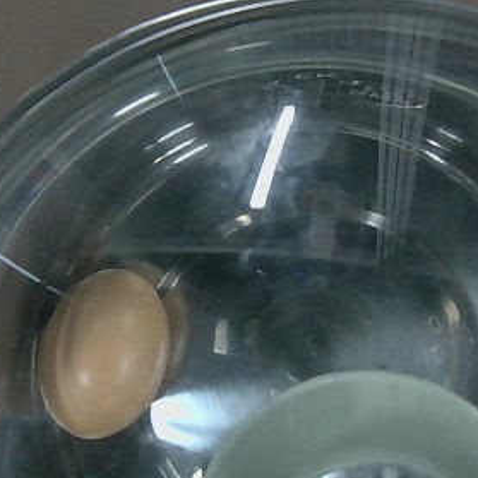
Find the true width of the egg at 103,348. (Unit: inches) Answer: Somewhere near 1.7 inches.
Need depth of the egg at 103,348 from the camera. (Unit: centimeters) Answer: Around 26.5 centimeters.
